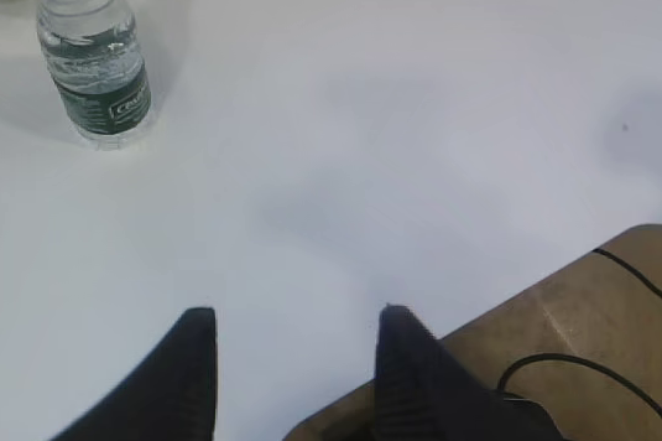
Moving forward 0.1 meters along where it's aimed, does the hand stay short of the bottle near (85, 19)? Yes.
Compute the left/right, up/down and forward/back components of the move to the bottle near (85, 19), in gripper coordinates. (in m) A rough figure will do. 0.12 left, 0.04 up, 0.25 forward
